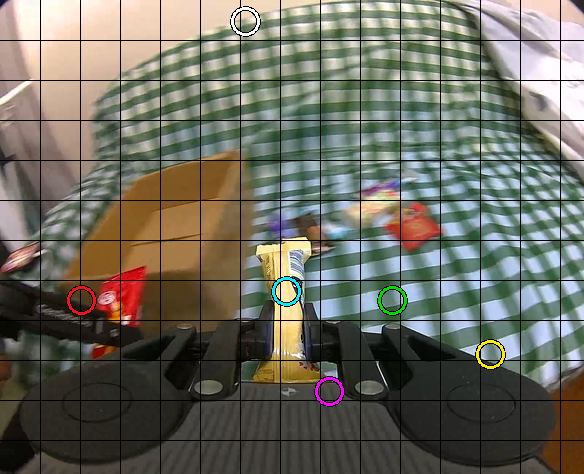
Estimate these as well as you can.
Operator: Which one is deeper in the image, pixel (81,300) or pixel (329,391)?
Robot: I think pixel (81,300).
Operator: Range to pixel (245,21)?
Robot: I'd estimate 0.543 metres.
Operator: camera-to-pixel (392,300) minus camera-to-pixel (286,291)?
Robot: Pixel (392,300) is farther by 0.213 metres.
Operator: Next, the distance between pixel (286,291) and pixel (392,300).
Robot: Close to 0.261 metres.
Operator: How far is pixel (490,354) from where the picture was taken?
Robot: I'd estimate 0.243 metres.
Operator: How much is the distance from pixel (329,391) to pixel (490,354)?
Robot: 0.315 metres or so.
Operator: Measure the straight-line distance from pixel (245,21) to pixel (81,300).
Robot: Around 0.750 metres.
